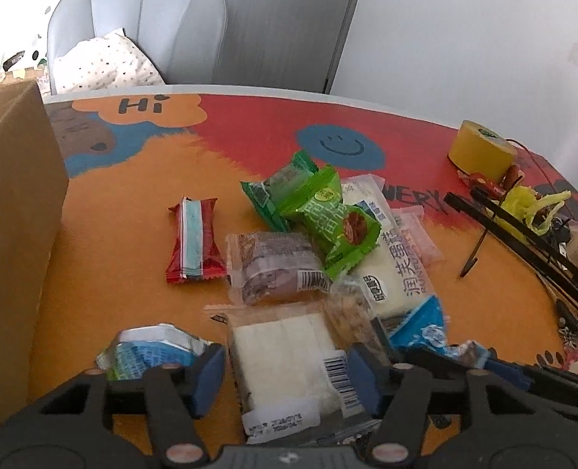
**From this vantage point, how far off is the yellow tape roll located at 480,150? Use a full sentence.**
The distance between the lens and the yellow tape roll located at 480,150 is 360 millimeters.

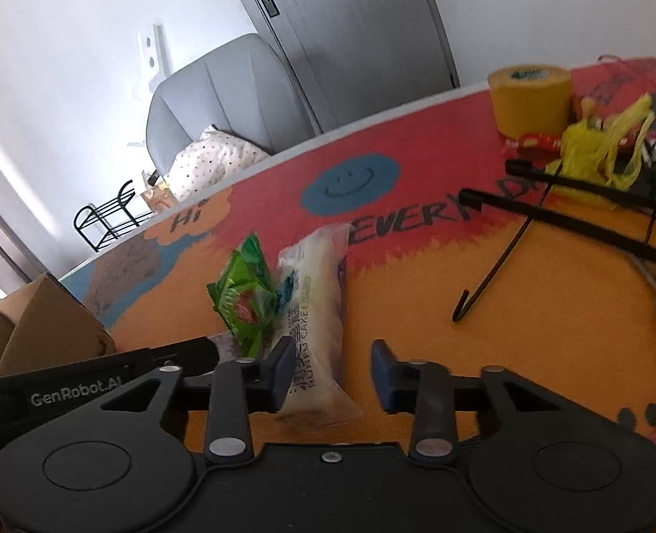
**From this vantage point, how far off is the yellow bag located at 605,144? Use a full sentence.**
The distance between the lens and the yellow bag located at 605,144 is 168 millimeters.

